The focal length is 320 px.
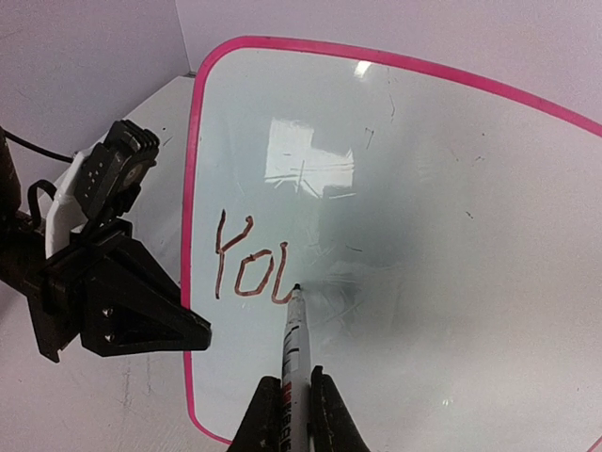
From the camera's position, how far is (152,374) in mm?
281

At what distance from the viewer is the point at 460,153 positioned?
12.1 cm

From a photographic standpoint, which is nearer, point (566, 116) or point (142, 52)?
point (566, 116)

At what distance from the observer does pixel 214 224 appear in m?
0.160

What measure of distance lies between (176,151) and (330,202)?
0.408 m

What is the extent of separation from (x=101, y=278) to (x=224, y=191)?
8.7 centimetres

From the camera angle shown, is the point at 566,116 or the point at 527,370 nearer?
the point at 566,116

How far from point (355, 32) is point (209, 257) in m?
0.452

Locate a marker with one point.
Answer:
(293, 339)

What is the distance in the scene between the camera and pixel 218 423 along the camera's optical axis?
216 millimetres

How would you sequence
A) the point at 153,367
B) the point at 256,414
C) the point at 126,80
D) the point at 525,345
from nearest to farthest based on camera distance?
1. the point at 256,414
2. the point at 525,345
3. the point at 153,367
4. the point at 126,80

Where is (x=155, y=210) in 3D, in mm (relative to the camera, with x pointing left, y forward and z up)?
(185, 407, 23)

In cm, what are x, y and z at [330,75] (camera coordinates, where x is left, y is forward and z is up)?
(-1.5, 12.4, 6.3)

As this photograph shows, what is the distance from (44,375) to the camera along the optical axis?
0.268 m

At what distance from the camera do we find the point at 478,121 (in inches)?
4.50

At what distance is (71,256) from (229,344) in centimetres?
10.7

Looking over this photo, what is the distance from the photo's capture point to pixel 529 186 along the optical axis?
0.116 metres

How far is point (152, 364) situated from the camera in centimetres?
28.7
